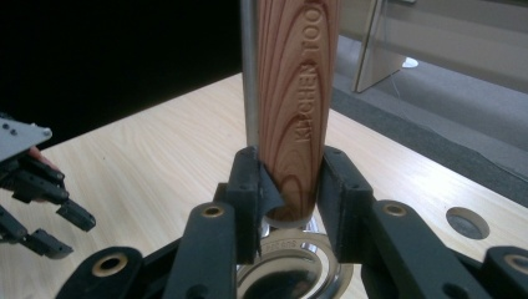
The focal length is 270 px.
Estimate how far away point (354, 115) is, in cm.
169.4
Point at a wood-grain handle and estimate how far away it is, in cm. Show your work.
Location: (298, 106)
Endpoints: (259, 111), (328, 111)
Apparent size = 328 - 259 = 69 px
Actual size ~ 2.2 cm
Distance = focal length * actual size / apparent size = 270 * 2.2 / 69 = 8.6 cm
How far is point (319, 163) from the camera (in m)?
0.093
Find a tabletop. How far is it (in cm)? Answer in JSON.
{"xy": [467, 222], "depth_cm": 35.2}
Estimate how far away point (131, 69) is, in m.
1.216
